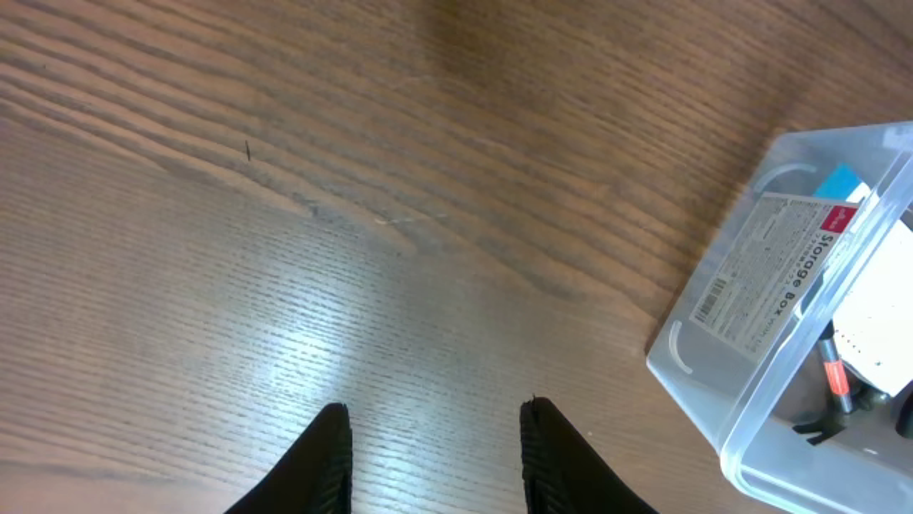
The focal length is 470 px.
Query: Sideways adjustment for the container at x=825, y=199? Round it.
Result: Right by 17 cm.
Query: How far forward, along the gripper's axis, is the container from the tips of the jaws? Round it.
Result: 13 cm.
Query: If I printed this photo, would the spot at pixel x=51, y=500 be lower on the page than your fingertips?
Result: Yes.
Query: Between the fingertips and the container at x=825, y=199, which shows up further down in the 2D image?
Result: The fingertips.
